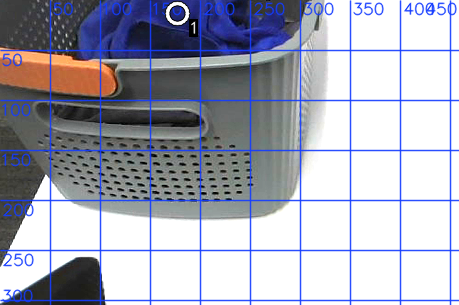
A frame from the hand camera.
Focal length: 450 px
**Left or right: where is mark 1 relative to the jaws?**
left

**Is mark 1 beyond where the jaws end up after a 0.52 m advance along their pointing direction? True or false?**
False.

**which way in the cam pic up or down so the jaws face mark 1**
up

